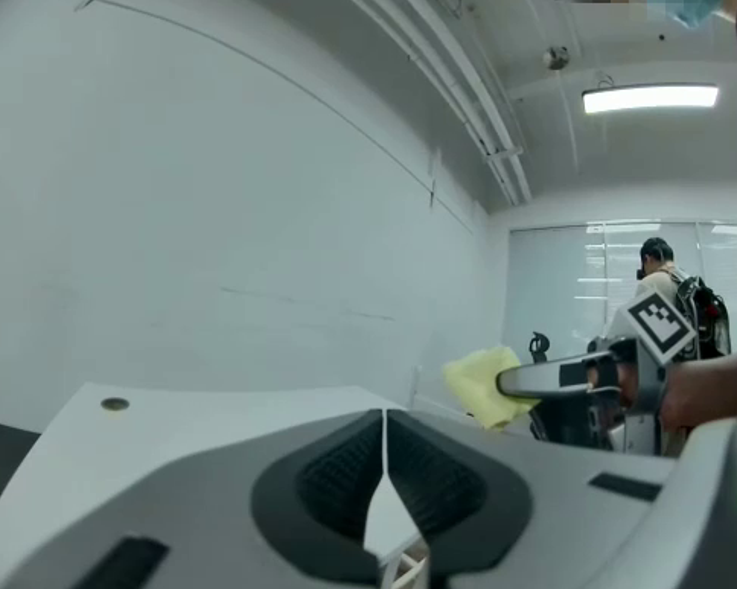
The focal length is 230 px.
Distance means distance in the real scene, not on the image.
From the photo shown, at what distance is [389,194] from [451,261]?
0.888m

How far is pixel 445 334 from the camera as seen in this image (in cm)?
190.5

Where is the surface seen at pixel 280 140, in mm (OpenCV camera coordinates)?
(-428, -733, 957)

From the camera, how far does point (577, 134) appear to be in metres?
1.861

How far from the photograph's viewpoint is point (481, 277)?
246.9cm

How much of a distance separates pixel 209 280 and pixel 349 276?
67.3cm

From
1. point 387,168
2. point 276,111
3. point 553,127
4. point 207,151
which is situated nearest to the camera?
point 207,151

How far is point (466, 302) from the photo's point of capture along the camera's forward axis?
2192 mm

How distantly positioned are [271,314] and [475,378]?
0.929 meters

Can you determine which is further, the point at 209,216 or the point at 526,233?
the point at 526,233

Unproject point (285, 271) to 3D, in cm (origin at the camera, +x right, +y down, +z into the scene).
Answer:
(-37.0, -10.2, 100.0)

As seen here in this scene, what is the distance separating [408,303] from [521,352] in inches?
62.59

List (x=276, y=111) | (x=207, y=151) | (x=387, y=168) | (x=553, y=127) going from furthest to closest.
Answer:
(x=553, y=127) → (x=387, y=168) → (x=276, y=111) → (x=207, y=151)

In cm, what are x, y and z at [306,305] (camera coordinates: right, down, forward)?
(-29.1, 5.0, 106.9)

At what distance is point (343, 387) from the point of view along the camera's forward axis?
869mm

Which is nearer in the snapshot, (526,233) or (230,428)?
(230,428)

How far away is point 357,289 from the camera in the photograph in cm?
127.0

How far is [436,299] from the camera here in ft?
5.922

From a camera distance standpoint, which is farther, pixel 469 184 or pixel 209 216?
pixel 469 184

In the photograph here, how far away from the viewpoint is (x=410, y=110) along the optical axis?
64.17 inches

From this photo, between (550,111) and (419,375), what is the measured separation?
323.0 centimetres

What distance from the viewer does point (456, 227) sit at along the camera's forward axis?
81.22 inches

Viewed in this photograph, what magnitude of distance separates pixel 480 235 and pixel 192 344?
277.2 cm
